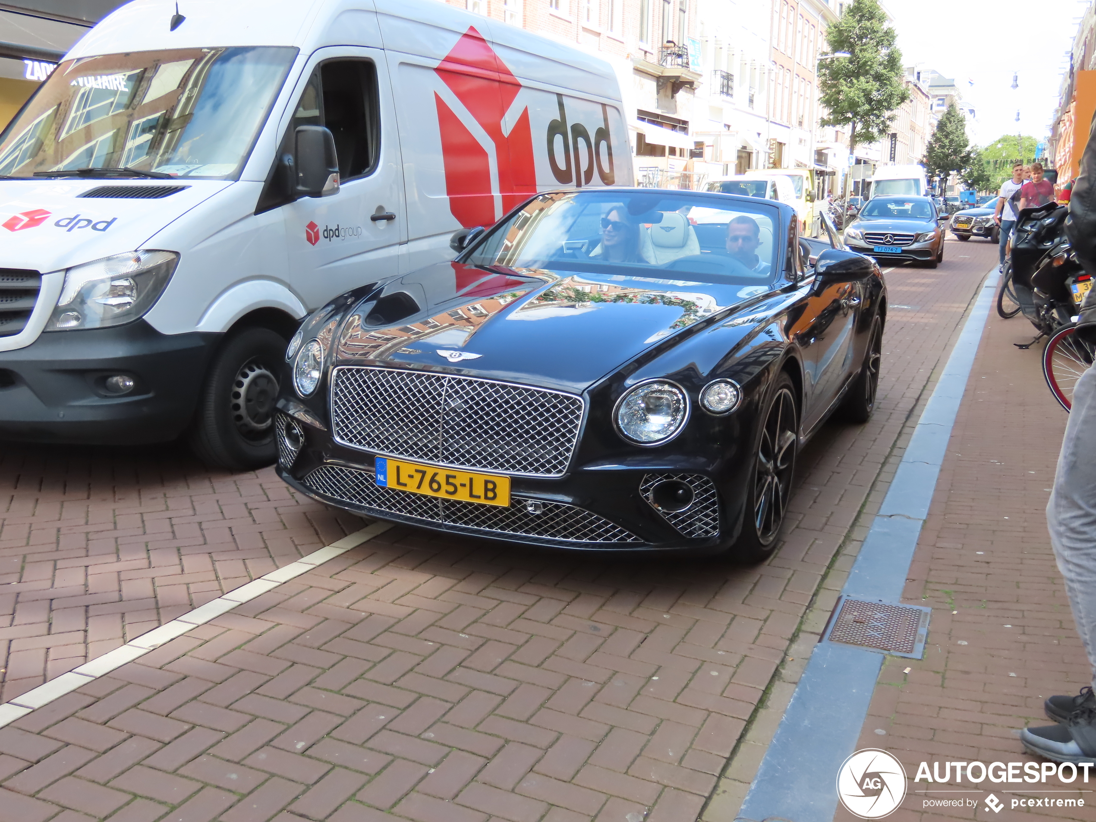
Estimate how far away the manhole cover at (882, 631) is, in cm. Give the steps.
Opposite edges: (830, 619), (927, 635)
True size ≈ 35.4 cm
Size in the image = sqrt((927 - 830)^2 + (635 - 619)^2) = 98 px
Focal length ≈ 1070 px
Depth = focal length * true size / size in the image = 1070 * 35.4 / 98 = 386.5 cm
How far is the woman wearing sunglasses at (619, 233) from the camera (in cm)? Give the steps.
Opposite edges: (618, 203), (618, 262)
True size ≈ 29.2 cm
Size in the image = 262 - 203 = 59 px
Depth = focal length * true size / size in the image = 1070 * 29.2 / 59 = 529.6 cm
